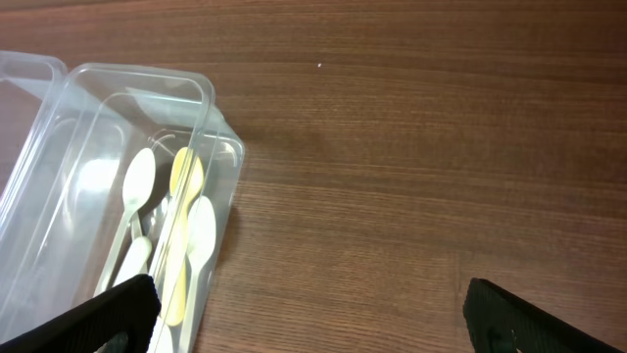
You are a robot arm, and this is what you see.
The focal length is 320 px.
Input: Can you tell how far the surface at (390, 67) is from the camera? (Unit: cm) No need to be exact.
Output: 31 centimetres
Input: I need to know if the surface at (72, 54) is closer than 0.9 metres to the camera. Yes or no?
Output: yes
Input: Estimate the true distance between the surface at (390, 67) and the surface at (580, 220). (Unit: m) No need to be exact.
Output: 0.21 metres
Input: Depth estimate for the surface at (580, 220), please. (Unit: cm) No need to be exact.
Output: 25 centimetres
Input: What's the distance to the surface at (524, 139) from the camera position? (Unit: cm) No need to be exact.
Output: 27 centimetres
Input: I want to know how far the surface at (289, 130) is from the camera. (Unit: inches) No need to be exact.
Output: 12 inches
